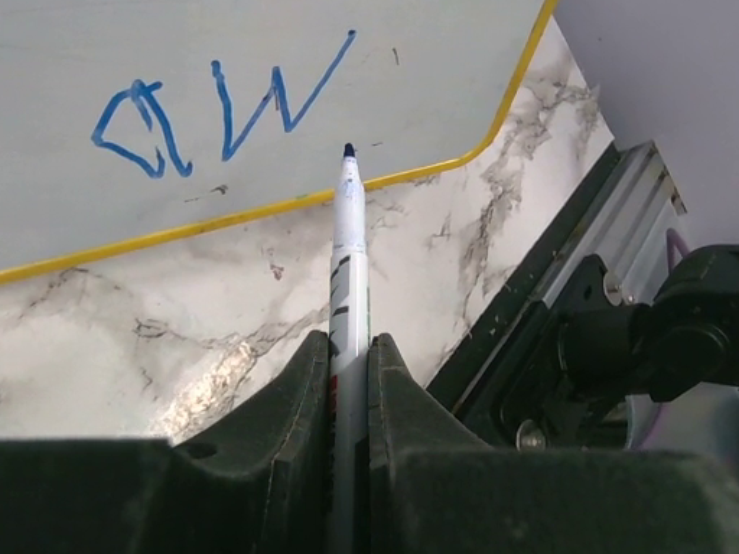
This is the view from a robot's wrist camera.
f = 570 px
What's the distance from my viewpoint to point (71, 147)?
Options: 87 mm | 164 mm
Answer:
164 mm
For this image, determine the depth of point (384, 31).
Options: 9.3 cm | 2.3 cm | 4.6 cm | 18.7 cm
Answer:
18.7 cm
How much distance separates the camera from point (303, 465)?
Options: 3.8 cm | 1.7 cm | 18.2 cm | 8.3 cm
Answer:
8.3 cm
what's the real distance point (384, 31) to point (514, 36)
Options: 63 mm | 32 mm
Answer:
63 mm
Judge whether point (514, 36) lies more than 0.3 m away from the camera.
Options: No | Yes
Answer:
No
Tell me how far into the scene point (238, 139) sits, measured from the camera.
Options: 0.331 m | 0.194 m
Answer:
0.194 m
